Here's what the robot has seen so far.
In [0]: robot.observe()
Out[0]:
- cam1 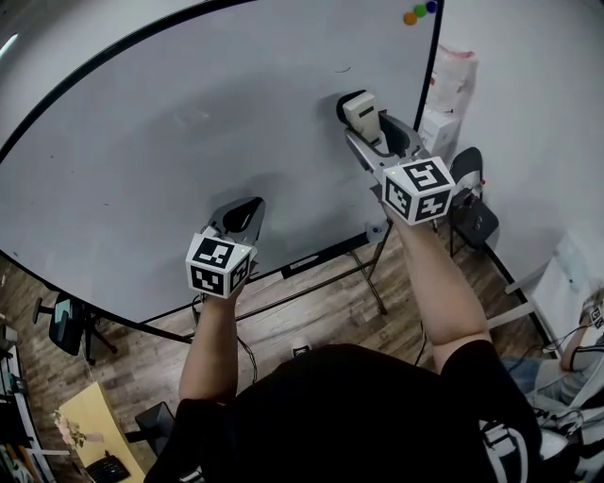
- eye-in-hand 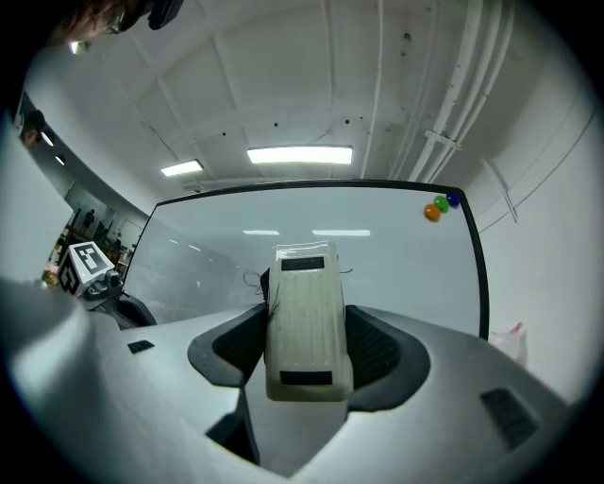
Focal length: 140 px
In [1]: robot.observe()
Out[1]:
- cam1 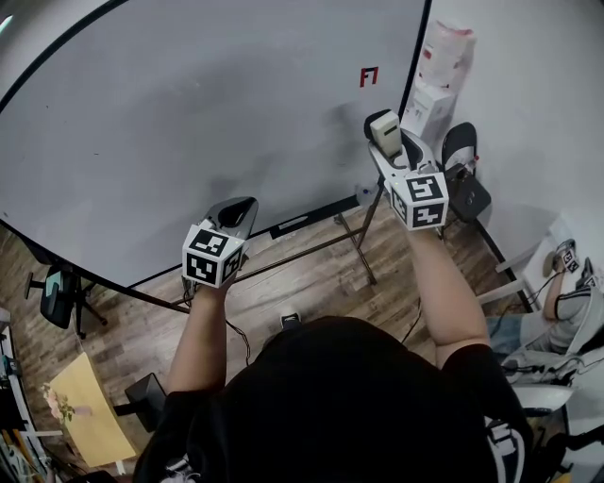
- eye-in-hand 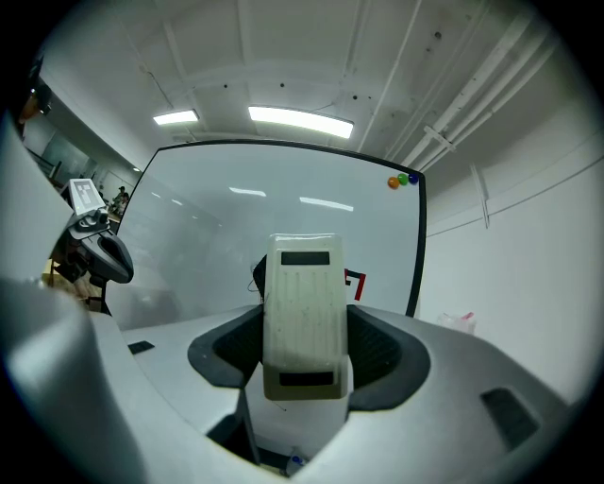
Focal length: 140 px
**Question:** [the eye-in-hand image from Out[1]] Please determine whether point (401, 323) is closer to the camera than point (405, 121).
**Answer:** Yep

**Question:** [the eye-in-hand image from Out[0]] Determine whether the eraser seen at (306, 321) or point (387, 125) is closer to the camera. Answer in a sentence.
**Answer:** Between the eraser seen at (306, 321) and point (387, 125), the lens is nearest to the eraser seen at (306, 321).

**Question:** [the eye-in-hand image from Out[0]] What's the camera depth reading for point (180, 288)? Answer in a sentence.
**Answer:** The image puts point (180, 288) at a depth of 27.0 cm.

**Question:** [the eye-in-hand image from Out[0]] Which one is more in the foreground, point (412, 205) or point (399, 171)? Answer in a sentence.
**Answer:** Measured from the camera, the closer of point (412, 205) and point (399, 171) is point (412, 205).

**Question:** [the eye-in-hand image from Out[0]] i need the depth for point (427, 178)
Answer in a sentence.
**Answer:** Seen from the camera, point (427, 178) lies at a depth of 120.9 cm.

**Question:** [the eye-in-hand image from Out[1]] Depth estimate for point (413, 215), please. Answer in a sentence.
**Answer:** The image puts point (413, 215) at a depth of 28.9 cm.

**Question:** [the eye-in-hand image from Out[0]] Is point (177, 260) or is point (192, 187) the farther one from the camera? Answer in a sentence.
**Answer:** Comparing point (192, 187) and point (177, 260), the more distant object is point (192, 187).

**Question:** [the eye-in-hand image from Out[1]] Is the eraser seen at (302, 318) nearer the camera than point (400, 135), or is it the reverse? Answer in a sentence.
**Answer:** Of the eraser seen at (302, 318) and point (400, 135), the shallower in depth is the eraser seen at (302, 318).

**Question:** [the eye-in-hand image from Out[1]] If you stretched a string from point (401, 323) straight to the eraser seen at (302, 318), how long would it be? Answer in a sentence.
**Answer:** The distance of point (401, 323) from the eraser seen at (302, 318) is about 5.5 cm.

